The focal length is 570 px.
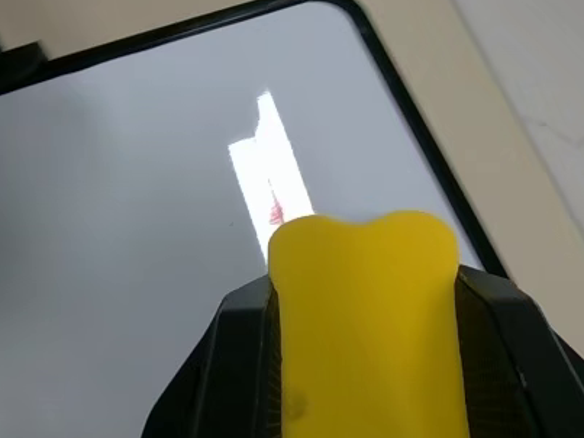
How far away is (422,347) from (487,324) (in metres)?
0.01

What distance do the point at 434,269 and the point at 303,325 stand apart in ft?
0.08

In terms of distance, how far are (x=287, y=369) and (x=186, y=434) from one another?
0.97 inches

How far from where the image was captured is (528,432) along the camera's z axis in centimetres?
6.1

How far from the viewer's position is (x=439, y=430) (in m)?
0.08

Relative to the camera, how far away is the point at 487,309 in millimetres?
75

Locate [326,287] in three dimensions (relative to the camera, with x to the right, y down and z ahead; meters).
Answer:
(0.006, 0.011, 0.090)

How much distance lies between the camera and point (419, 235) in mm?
96

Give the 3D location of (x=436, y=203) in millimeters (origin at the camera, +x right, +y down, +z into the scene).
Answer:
(38, -4, 148)

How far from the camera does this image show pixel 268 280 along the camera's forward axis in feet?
0.31

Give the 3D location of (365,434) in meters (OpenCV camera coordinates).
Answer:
(0.010, 0.030, 0.078)

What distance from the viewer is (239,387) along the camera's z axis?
66mm

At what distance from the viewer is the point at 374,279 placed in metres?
0.09

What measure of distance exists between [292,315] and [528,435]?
39mm

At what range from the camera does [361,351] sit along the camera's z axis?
8.5 centimetres

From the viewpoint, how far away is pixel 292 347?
3.38 inches
